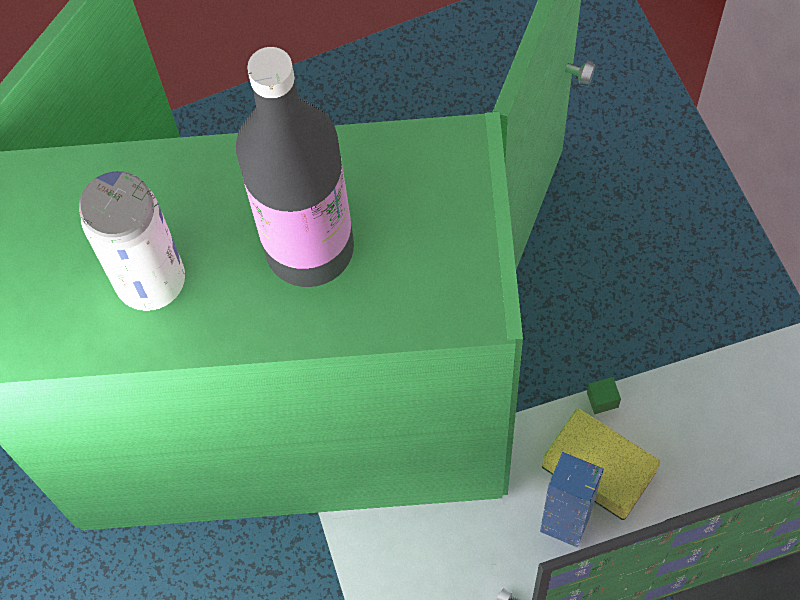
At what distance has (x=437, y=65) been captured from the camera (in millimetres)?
2004

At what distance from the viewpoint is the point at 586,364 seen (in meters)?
1.854

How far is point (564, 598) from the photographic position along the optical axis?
58.55 inches

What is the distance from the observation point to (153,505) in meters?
1.728

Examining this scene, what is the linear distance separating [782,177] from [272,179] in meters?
1.394

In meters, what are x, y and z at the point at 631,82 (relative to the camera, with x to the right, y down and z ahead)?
(0.281, -0.264, 1.986)

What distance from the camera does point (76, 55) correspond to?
1.513 meters

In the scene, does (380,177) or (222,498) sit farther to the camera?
(222,498)

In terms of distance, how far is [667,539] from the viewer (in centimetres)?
139.0

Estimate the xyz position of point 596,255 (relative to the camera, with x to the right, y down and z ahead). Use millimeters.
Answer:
(229, -52, 1903)

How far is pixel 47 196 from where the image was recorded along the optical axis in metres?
1.405

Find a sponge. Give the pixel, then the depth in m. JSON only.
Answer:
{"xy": [609, 454], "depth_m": 1.774}

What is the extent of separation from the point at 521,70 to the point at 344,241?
24.1cm

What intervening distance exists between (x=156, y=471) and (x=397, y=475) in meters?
0.249

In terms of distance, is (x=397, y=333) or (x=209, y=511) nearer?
(x=397, y=333)

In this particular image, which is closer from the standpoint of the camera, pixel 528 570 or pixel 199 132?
pixel 528 570

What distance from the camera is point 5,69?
9.418 ft

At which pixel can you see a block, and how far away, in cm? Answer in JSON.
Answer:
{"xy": [603, 395], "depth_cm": 180.6}

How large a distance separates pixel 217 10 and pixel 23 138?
4.720ft
